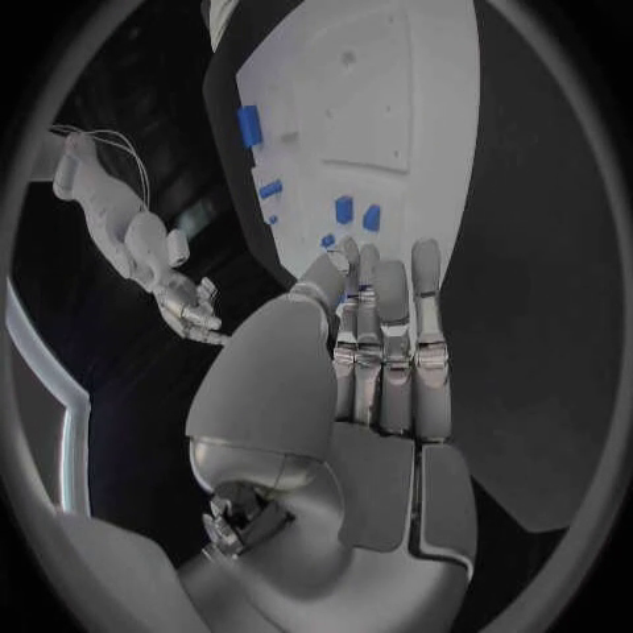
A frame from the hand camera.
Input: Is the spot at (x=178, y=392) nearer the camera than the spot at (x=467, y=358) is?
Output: no
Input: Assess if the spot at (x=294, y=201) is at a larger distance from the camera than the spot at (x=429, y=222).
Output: yes
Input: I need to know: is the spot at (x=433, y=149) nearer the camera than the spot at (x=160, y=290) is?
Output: yes
